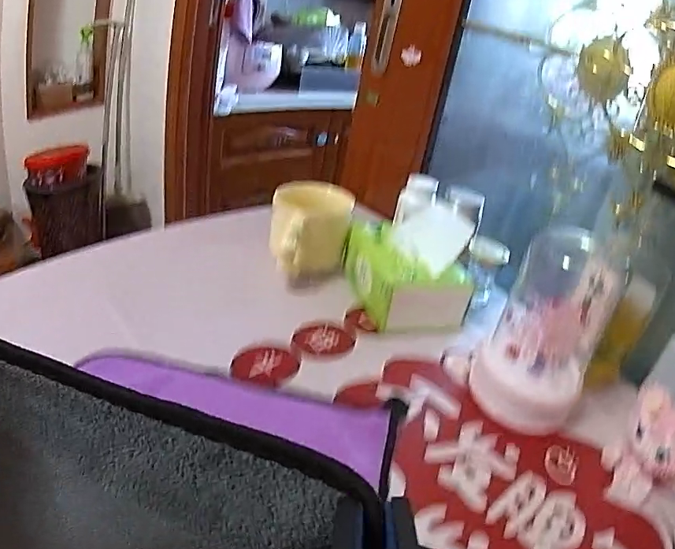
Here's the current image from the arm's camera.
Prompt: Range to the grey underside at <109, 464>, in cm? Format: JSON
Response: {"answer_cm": 12.6}

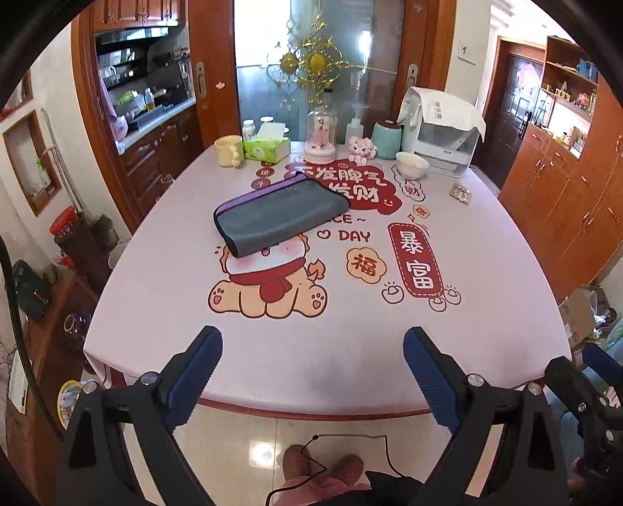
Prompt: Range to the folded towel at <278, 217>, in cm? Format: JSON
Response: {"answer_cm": 52.8}

